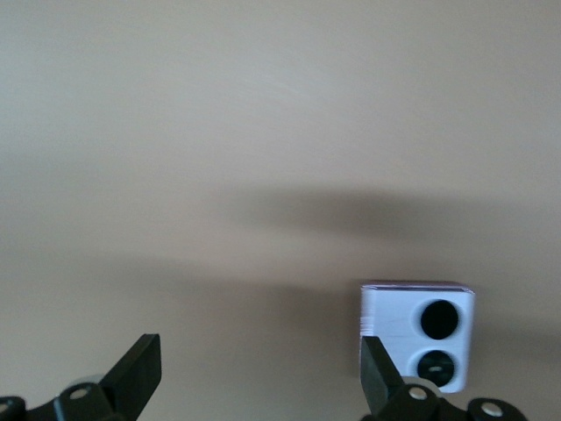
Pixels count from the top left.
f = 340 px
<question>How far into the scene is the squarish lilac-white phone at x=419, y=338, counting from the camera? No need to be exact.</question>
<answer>That's 25cm.</answer>
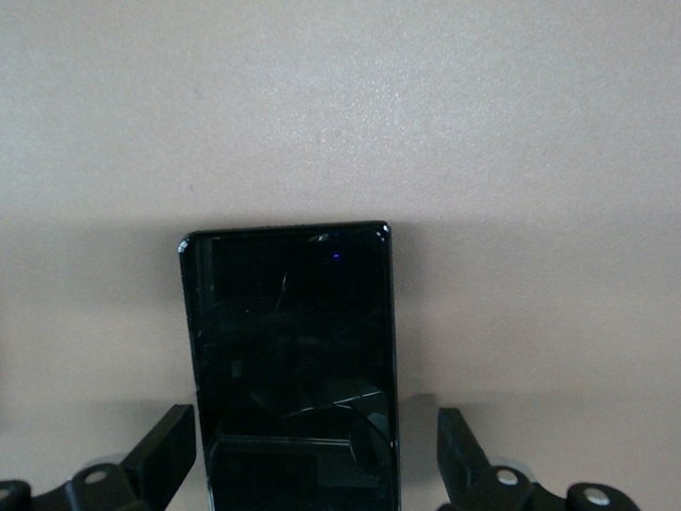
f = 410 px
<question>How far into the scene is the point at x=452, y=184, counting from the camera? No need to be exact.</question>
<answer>That's 14cm.</answer>
